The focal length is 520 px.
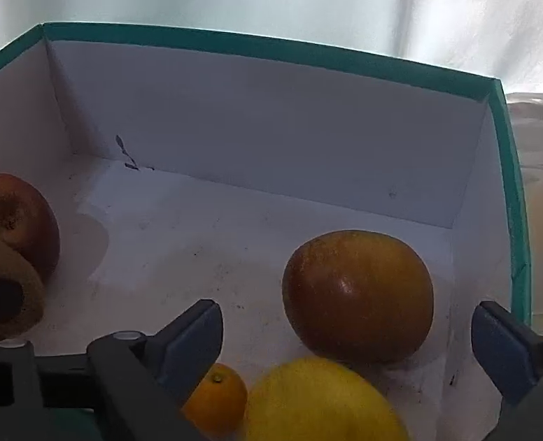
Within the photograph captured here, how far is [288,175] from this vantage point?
32.4cm

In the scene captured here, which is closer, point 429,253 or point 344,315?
point 344,315

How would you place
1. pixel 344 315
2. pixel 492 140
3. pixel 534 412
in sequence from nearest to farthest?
pixel 534 412
pixel 344 315
pixel 492 140

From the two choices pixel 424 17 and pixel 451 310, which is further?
pixel 424 17

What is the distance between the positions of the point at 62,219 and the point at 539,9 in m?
0.384

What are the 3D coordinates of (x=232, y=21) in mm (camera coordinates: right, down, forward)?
(-31, -145, 365)

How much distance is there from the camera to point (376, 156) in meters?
0.293

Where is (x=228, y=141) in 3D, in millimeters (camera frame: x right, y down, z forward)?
(-27, -48, 320)

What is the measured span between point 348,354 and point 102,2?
0.296 metres

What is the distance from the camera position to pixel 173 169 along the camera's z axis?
353mm

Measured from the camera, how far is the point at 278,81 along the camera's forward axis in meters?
0.279

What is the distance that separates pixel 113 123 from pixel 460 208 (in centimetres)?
23.1

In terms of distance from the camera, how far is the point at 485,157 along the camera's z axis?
0.786 ft

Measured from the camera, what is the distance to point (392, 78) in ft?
0.840

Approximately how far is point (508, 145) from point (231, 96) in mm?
160

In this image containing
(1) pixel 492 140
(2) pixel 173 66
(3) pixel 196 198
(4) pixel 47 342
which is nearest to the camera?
(1) pixel 492 140

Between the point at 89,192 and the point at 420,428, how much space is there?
253mm

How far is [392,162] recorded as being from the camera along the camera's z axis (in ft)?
0.958

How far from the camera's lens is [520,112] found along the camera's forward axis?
0.400 m

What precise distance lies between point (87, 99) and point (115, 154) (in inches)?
1.82

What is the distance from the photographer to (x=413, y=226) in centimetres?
31.5

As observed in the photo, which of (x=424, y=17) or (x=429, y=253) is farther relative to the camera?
(x=424, y=17)

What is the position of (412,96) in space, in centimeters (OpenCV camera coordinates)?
(7.2, -6.4, 25.8)
